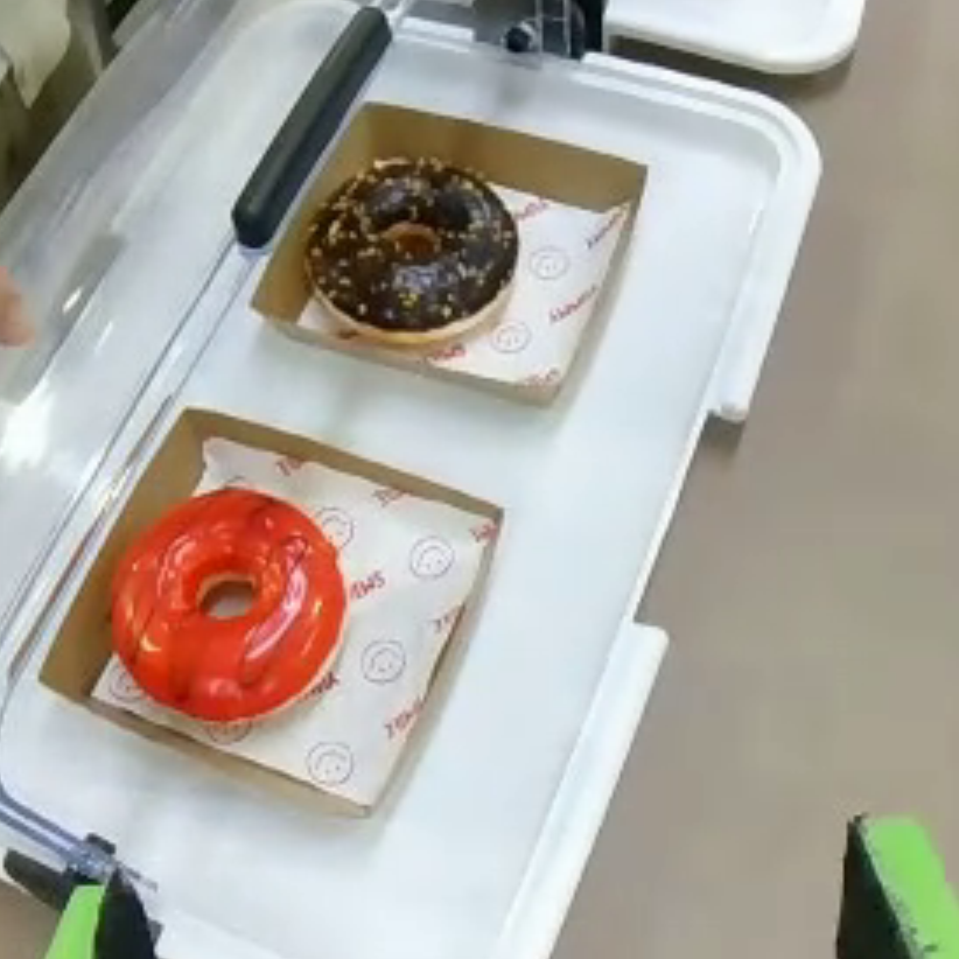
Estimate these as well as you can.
(1) Reading the picture like a line of English text, which of the red-glazed donut at x=211, y=666 or the chocolate donut at x=411, y=246 would you reach last?
Solution: the chocolate donut
(2) With y pointing up, when moving the mouse from the red-glazed donut at x=211, y=666 to the chocolate donut at x=411, y=246, is the vertical offset negative or positive?
Solution: positive
(3) In a horizontally flipped copy of this image, which side of the chocolate donut at x=411, y=246 would the red-glazed donut at x=211, y=666 be on, right or left?
Solution: right
